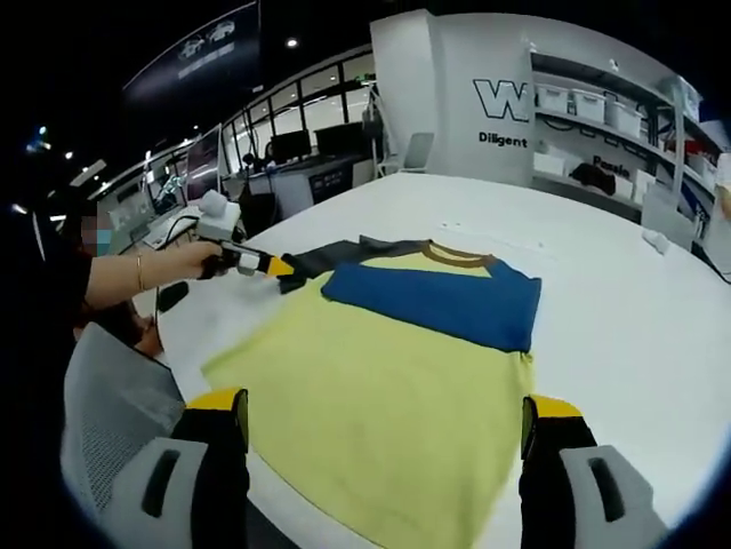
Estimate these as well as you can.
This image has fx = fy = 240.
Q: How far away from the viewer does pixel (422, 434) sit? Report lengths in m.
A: About 0.182 meters.
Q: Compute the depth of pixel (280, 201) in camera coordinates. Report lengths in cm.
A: About 224.6 centimeters.
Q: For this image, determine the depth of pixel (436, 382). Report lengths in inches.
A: About 8.8 inches.
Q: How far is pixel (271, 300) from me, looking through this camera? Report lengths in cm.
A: About 36.8 centimeters.
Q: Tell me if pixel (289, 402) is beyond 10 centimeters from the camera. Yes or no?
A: Yes.
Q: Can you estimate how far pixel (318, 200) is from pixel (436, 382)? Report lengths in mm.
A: About 2208 millimeters.
